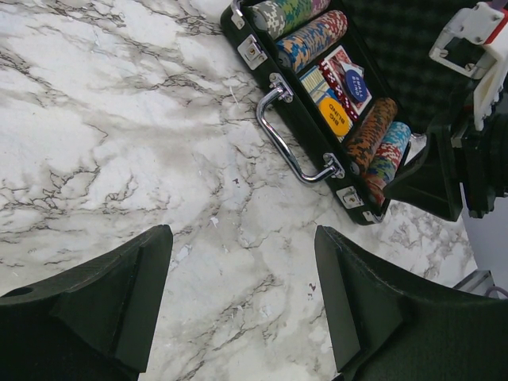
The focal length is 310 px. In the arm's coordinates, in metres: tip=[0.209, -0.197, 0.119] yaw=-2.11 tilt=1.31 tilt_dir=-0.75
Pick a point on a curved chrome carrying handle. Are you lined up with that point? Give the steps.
Curved chrome carrying handle: pixel (281, 91)
Spot straight below the gripper: (154, 261)
Error right in the picture: about 0.100 m
Error up in the picture: about 0.179 m
Picture right, in the arm's axes = (cos(yaw), sin(yaw)) = (cos(-2.11), sin(-2.11)) = (-0.513, -0.858)
Picture up, in the arm's axes = (-sin(yaw), cos(yaw)) = (0.858, -0.513)
Move = error right * picture right + error up * picture up = 0.100 * (-0.513, -0.858) + 0.179 * (0.858, -0.513) = (0.102, -0.178) m
New position = tip + move = (0.209, -0.197) + (0.102, -0.178) = (0.311, -0.375) m
Distance to move = sqrt(0.102^2 + (-0.178)^2) = 0.205 m
Lined up (within 0.02 m)? 0.205 >= 0.02, so no
